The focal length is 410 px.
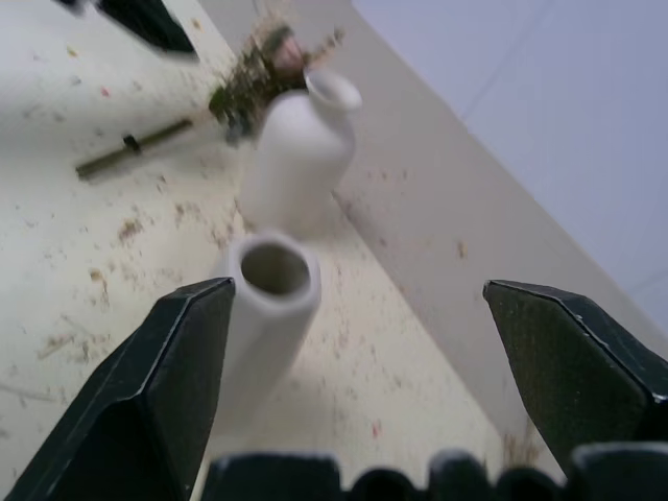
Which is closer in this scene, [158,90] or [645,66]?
[158,90]

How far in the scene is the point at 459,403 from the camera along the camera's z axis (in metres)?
0.345

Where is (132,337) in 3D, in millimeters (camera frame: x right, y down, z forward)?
(-33, 15, 68)

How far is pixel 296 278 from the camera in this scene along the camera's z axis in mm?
176

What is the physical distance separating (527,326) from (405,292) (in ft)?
1.039

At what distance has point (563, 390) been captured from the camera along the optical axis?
75mm

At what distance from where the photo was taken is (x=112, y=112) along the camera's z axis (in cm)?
38.5

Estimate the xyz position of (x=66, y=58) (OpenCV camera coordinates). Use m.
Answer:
(-0.261, -0.189, 0.403)

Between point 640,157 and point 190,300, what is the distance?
66.0 cm

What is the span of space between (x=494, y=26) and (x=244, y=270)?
27.18 inches

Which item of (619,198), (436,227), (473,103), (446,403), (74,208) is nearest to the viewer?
(74,208)

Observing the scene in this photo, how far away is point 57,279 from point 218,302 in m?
0.232

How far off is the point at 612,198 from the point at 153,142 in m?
0.603

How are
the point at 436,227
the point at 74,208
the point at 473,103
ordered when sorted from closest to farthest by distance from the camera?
the point at 74,208, the point at 436,227, the point at 473,103

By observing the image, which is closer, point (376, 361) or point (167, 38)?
point (167, 38)

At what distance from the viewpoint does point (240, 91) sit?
42.0 centimetres

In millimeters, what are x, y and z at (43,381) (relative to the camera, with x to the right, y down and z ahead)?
(-161, 74, 229)

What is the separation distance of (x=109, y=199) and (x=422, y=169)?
0.398 m

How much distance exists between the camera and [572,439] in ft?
0.239

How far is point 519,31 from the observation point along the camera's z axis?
63.5cm

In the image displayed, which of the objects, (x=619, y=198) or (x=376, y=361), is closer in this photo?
(x=376, y=361)

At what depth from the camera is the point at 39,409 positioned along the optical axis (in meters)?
0.221

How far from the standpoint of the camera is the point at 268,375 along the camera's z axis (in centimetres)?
17.9
